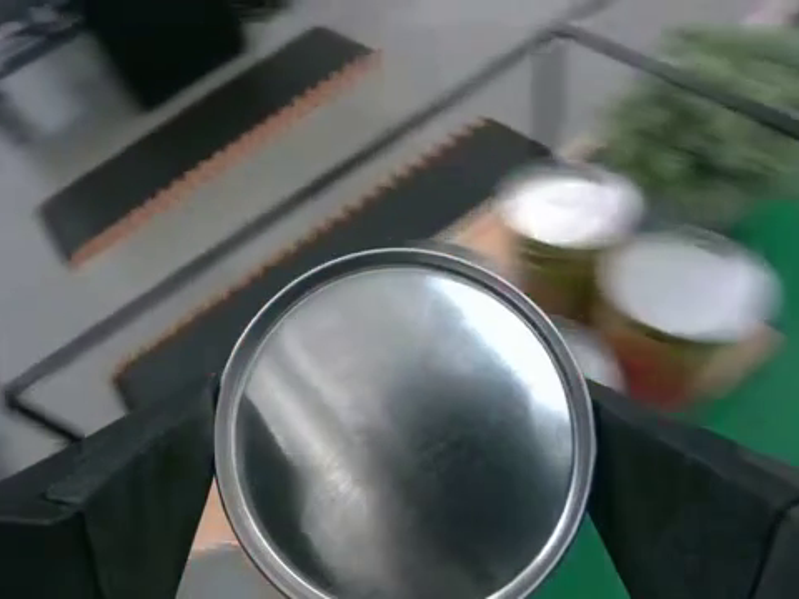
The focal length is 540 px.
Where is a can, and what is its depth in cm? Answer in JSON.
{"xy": [691, 290], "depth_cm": 25.8}
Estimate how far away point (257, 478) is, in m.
0.10
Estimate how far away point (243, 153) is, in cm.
200.1
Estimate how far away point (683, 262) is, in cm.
26.7
